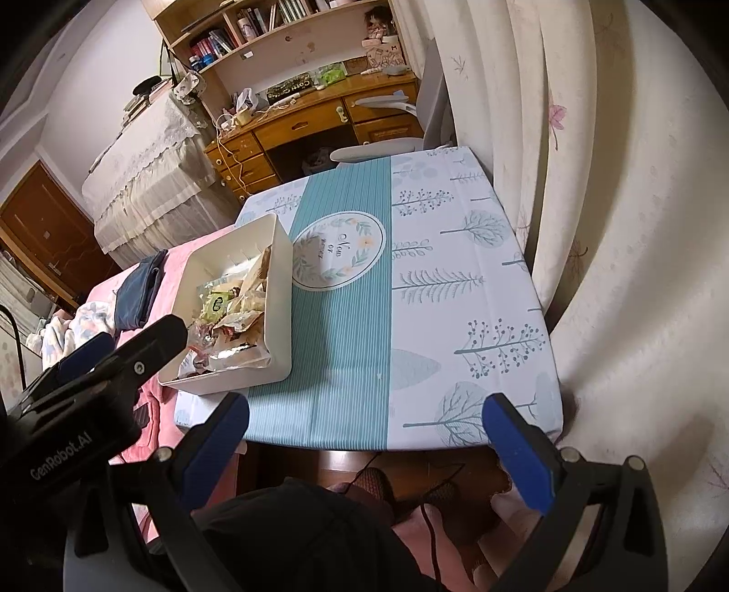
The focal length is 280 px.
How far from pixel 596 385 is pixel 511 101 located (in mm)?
373

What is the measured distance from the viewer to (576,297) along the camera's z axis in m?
0.23

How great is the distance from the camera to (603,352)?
0.21 meters

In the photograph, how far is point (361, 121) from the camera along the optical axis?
1.09 m

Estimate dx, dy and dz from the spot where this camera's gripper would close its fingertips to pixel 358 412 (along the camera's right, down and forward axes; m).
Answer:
(-0.010, 0.095, 0.223)

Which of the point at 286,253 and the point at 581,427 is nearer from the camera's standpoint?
the point at 581,427

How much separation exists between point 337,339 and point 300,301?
0.366ft

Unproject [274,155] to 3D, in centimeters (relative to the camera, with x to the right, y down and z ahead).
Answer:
(-51.4, -89.5, 132.8)

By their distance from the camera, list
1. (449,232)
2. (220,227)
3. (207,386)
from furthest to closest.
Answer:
(220,227) > (449,232) > (207,386)

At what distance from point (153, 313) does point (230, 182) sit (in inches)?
36.96

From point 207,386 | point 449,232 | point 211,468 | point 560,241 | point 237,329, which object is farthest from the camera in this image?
point 449,232

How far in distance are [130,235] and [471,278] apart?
90.73 inches

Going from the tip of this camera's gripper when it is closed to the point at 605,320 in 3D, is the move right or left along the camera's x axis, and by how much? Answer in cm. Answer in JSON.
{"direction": "right", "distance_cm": 22.5}

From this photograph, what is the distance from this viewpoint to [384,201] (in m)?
0.55

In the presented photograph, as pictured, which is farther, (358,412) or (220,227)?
(220,227)

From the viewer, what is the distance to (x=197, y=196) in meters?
1.34

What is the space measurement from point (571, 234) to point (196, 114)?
1.86 m

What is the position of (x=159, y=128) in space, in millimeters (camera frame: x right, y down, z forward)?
(-1220, -1100, 1029)

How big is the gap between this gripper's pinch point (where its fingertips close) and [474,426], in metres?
0.24

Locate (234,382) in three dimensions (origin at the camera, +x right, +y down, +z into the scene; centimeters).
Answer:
(-20.0, 10.5, 38.6)

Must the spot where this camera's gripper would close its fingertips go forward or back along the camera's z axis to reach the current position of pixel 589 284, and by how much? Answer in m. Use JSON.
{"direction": "forward", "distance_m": 0.074}

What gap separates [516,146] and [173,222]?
6.372ft

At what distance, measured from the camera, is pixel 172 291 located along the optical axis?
86.6cm

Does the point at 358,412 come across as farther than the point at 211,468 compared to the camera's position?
Yes

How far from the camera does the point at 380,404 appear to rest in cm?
35.1

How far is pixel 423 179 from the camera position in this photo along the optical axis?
557mm

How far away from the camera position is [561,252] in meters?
0.27
